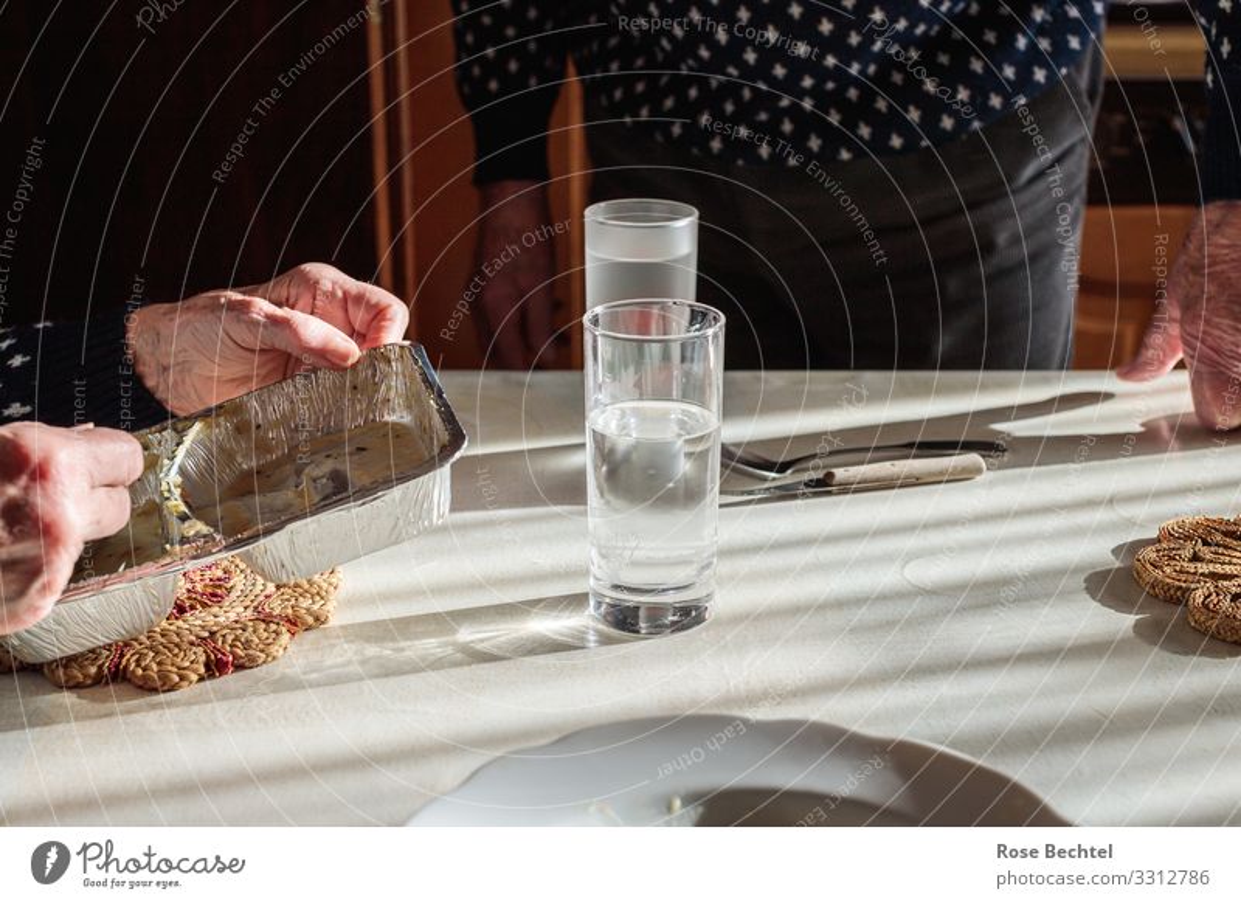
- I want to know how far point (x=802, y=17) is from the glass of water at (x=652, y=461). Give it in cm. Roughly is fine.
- 47 centimeters
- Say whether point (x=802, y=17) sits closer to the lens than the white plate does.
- no
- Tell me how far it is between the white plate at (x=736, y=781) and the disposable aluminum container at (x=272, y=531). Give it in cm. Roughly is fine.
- 20 centimeters
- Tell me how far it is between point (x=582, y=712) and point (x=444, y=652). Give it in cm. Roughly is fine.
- 7 centimeters
